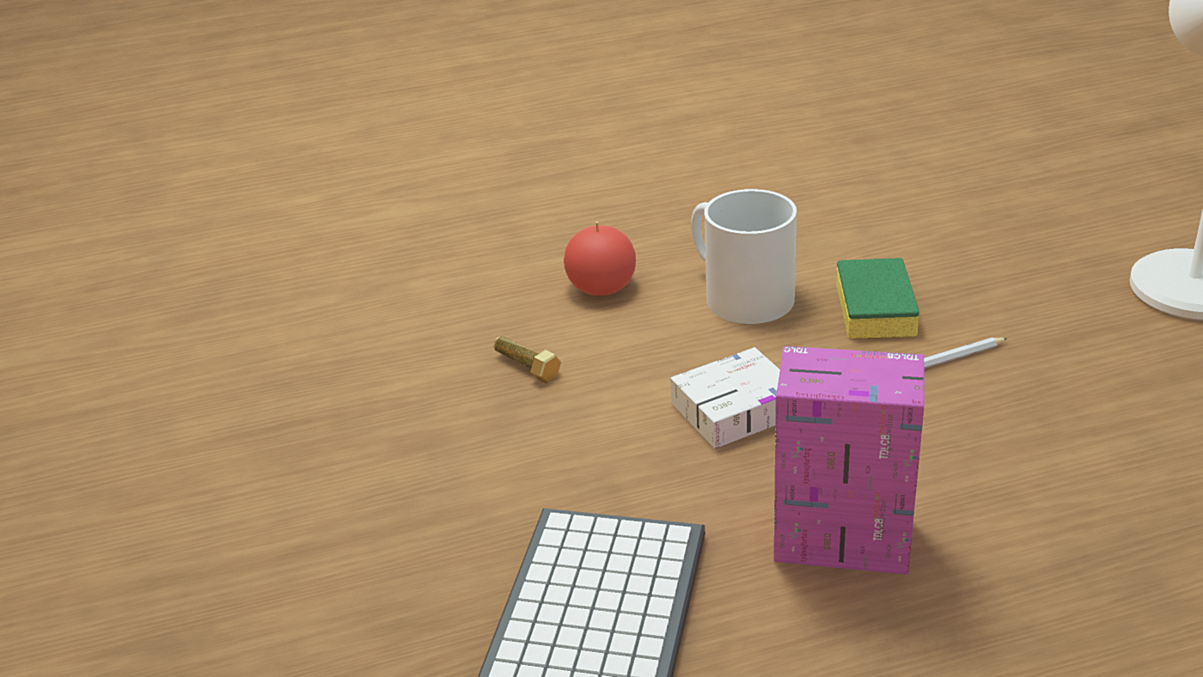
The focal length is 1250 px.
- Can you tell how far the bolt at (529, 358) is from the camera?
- 115.6 centimeters.
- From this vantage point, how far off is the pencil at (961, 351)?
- 113.5 centimeters.
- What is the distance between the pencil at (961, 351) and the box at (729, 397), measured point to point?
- 23.2 centimeters.
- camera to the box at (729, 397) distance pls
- 106.7 centimeters.
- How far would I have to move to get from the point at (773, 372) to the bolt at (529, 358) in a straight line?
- 22.6 centimeters.
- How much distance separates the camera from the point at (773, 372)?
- 109.2 centimeters.
